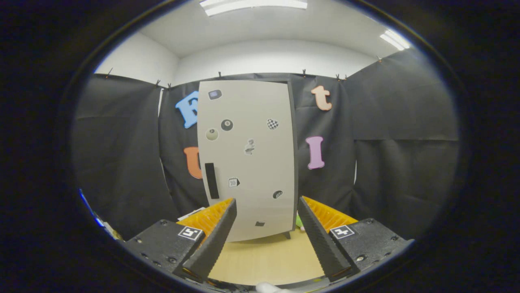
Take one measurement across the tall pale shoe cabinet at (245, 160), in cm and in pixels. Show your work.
Real size ≈ 32.2 cm
Opposite edges: (199, 162), (295, 158)
Size in pixels = √((295 − 199)² + (162 − 158)²) = 96 px
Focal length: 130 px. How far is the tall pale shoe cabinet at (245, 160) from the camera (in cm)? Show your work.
Distance = focal length × real size ÷ size in pixels = 130 × 32.2 ÷ 96 = 43.6 cm
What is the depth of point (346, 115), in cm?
100.4
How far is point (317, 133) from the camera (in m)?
1.010
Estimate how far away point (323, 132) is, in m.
1.004
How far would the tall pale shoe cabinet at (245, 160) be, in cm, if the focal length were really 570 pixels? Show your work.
Distance = focal length × real size ÷ size in pixels = 570 × 32.2 ÷ 96 = 191.2 cm
